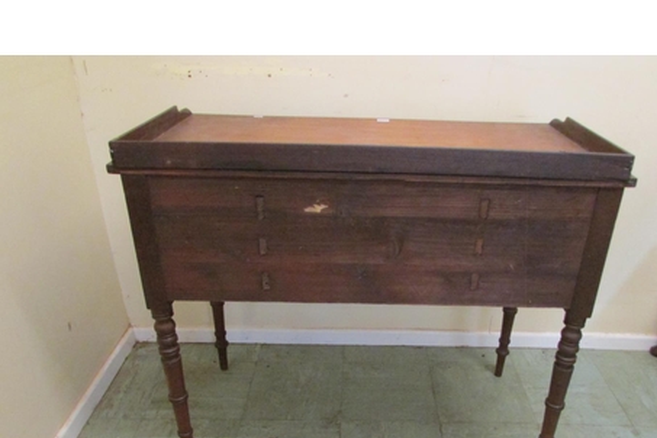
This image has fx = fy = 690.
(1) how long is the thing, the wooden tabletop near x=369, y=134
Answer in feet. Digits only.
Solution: 3.2
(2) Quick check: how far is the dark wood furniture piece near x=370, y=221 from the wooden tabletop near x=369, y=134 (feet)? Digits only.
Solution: 0.9
